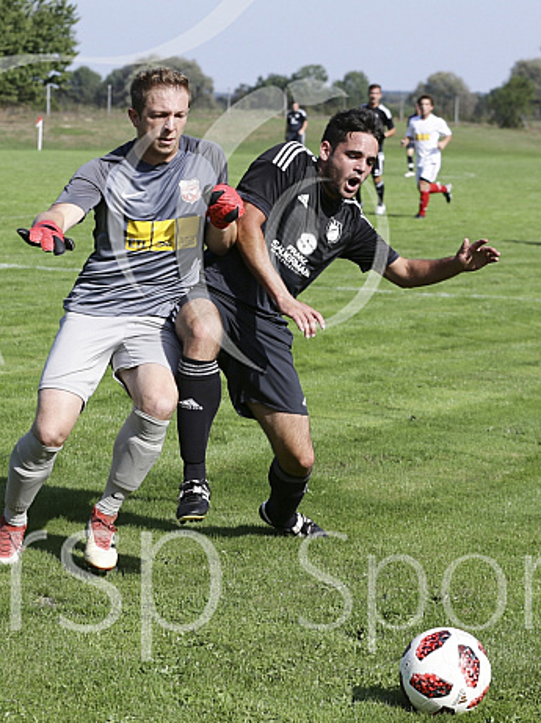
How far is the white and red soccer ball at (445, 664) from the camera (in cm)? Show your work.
Endpoints: (399, 670), (491, 670)
Actual size ≈ 31.3 cm
Apparent size = 491 - 399 = 92 px
Focal length ≈ 1340 px
Distance from the camera = focal length * actual size / apparent size = 1340 * 31.3 / 92 = 455.9 cm
